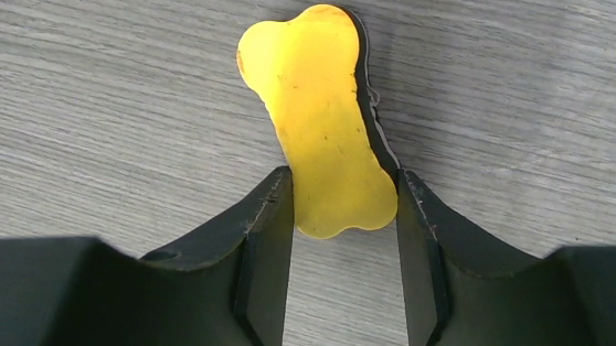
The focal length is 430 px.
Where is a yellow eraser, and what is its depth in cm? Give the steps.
Position in the image: (305, 64)
Edges: (293, 19), (356, 227)
Apparent span = √((356 − 293)² + (227 − 19)²) = 217 px
Physical span ≈ 6.7 cm
Depth = focal length × physical span ÷ apparent span = 430 × 6.7 ÷ 217 = 13.3 cm
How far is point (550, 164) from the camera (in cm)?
14.5
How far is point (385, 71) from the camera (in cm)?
14.6
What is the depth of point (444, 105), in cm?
14.5
